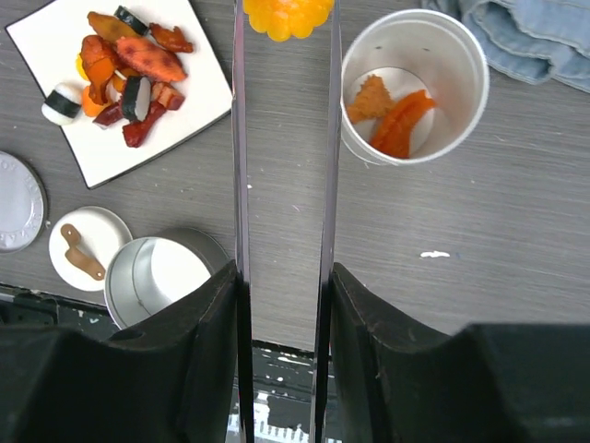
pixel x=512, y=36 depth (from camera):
356 mm
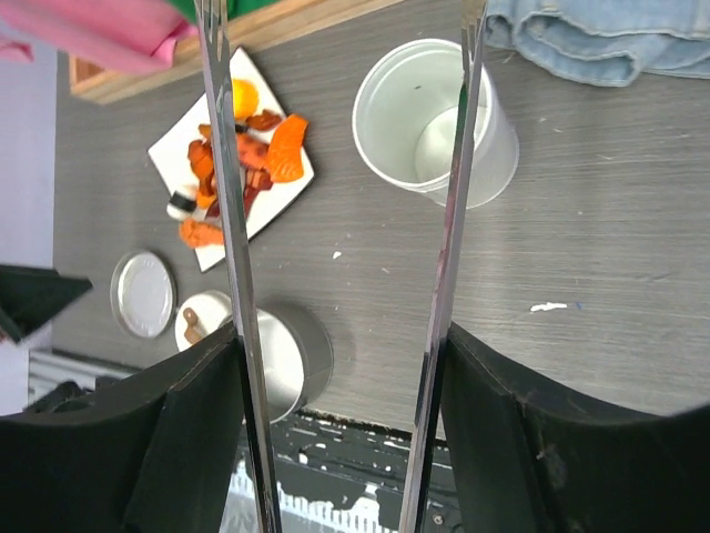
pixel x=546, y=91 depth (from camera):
413 mm
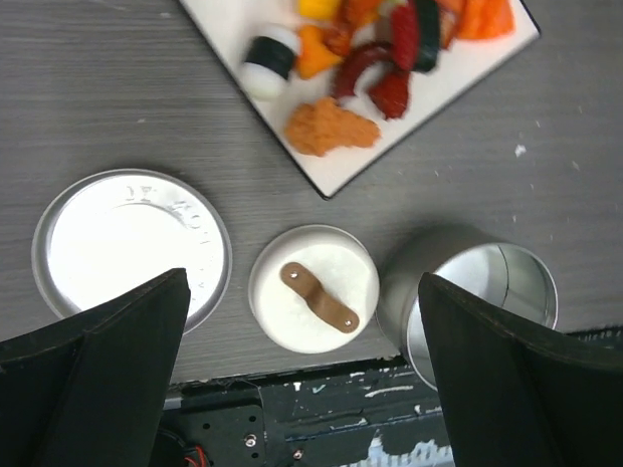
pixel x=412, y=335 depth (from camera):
369 mm
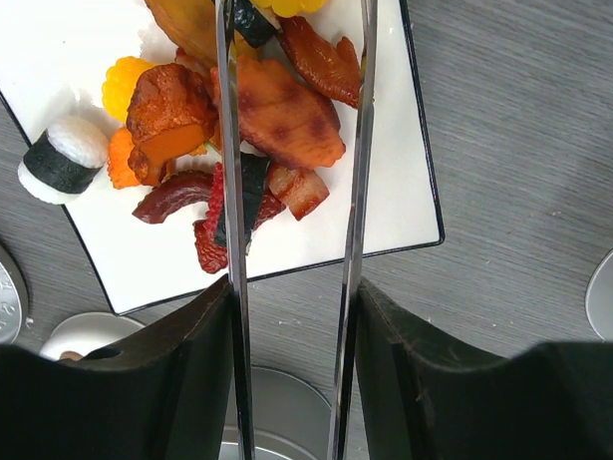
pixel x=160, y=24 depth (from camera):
179 mm
